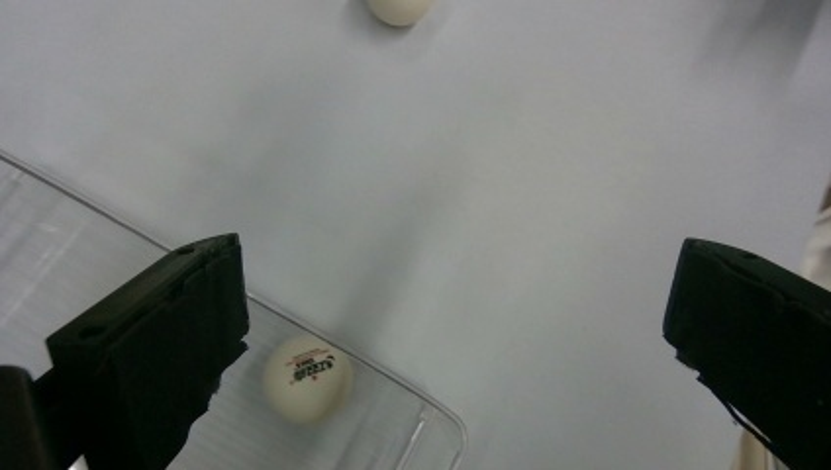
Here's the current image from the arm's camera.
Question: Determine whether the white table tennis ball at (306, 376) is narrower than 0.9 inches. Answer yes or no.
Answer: No

